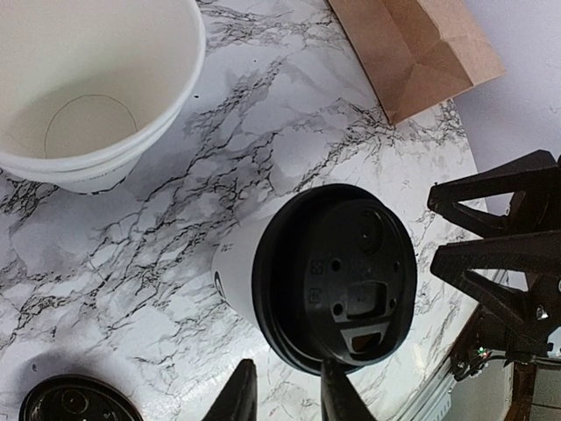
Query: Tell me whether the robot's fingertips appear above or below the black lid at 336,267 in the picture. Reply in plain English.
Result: In the picture, the robot's fingertips are below the black lid at 336,267.
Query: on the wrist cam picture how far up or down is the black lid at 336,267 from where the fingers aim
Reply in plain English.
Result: The up/down offset of the black lid at 336,267 from the tool axis, in the gripper's own frame, is 0.9 inches up.
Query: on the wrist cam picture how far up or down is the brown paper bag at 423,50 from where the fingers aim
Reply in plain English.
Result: The up/down offset of the brown paper bag from the tool axis, in the gripper's own frame, is 5.5 inches up.
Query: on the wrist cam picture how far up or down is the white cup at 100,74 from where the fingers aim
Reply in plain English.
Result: The up/down offset of the white cup at 100,74 from the tool axis, in the gripper's own frame, is 4.1 inches up.
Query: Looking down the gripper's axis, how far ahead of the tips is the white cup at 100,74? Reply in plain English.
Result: The axial distance from the jaws to the white cup at 100,74 is 3.5 inches.
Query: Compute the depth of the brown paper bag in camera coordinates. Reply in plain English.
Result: In this image, the depth of the brown paper bag is roughly 10.4 inches.
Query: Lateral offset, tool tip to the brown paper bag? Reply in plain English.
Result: Centering the tool tip on the brown paper bag calls for a sideways translation of 5.8 inches to the right.
